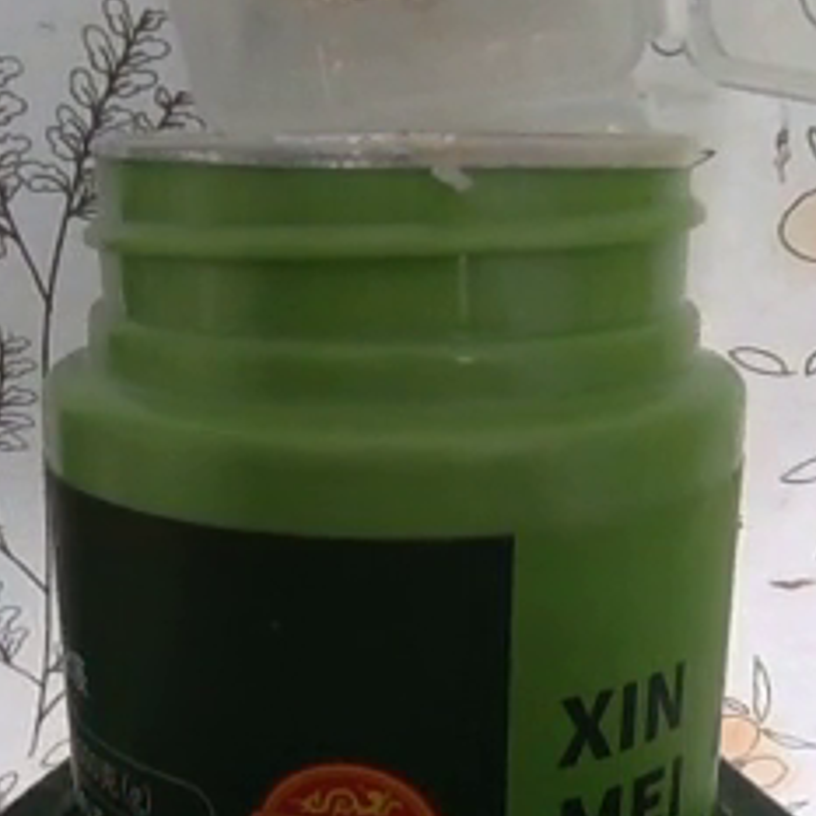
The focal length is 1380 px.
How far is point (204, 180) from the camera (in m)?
0.078
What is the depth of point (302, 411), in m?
0.079
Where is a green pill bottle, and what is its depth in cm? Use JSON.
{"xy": [393, 422], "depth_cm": 7.8}
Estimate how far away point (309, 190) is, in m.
0.076
